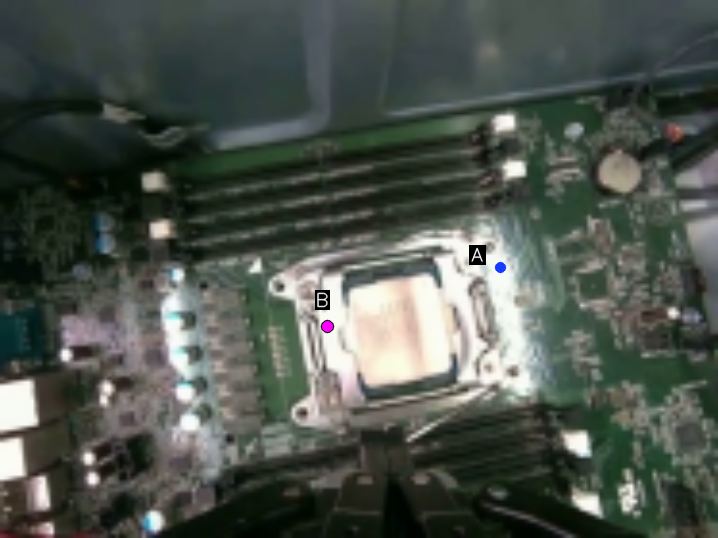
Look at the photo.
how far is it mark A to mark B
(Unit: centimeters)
8.2 cm
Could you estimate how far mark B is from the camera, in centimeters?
18.8 cm
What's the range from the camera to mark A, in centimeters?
20.0 cm
